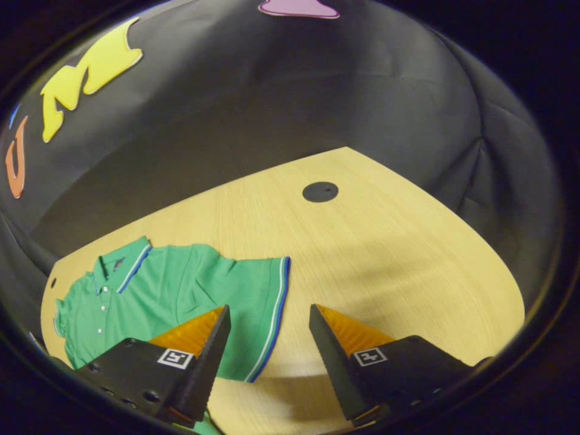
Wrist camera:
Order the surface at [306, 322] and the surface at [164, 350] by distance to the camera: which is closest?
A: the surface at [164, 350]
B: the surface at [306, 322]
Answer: A
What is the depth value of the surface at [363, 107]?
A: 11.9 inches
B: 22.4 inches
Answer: A
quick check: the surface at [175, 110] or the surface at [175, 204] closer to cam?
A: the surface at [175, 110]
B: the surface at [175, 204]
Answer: A
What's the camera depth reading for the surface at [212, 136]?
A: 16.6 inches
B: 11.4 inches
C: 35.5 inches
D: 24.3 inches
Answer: B
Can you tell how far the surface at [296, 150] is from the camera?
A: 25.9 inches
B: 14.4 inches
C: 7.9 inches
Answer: B
